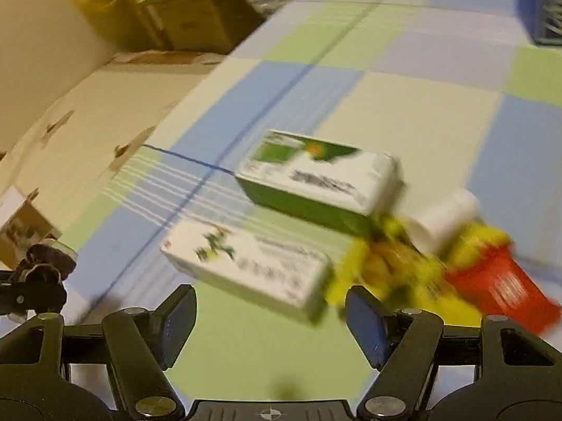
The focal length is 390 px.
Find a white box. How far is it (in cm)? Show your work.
Location: (250, 267)
Endpoints: (236, 294), (258, 234)
Span in the image = √((258 - 236)² + (294 - 234)²) = 64 px
Actual span ≈ 4.3 cm
Distance from the camera = focal length × actual span / span in the image = 390 × 4.3 / 64 = 26.2 cm
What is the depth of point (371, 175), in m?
0.26
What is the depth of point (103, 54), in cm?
156.7
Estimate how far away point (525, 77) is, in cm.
31.1
